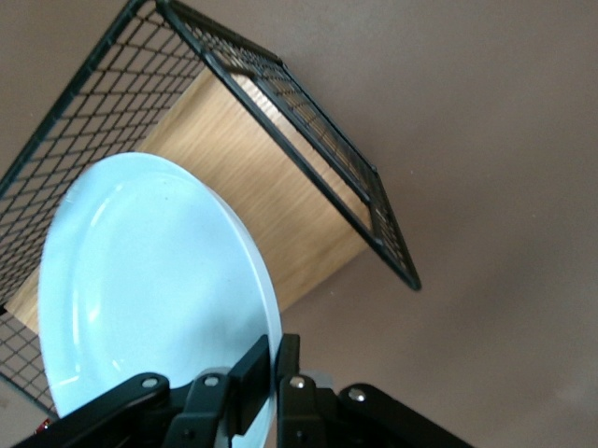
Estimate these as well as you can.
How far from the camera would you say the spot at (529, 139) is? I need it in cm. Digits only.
35.5
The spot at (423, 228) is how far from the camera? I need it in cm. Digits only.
39.9
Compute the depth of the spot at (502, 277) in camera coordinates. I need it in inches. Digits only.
16.0
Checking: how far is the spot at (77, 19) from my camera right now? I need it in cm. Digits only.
36.6
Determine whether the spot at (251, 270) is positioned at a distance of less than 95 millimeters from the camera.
no
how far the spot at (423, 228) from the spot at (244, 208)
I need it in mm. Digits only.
233
